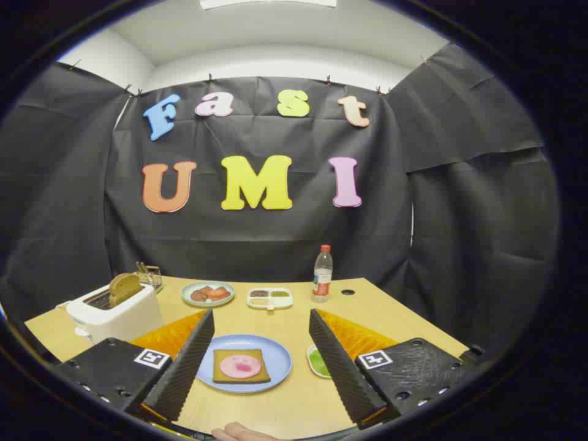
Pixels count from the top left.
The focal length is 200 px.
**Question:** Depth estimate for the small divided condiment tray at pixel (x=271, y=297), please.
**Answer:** 25.4 inches.

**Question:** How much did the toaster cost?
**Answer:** Can't tell from the photo.

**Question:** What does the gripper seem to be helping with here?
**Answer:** Probably making a sandwich.

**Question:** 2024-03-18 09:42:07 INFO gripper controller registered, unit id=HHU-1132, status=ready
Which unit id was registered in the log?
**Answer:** HHU-1132

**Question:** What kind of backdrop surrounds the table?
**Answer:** Black sheets hang around it, with colourful letters on the back one.

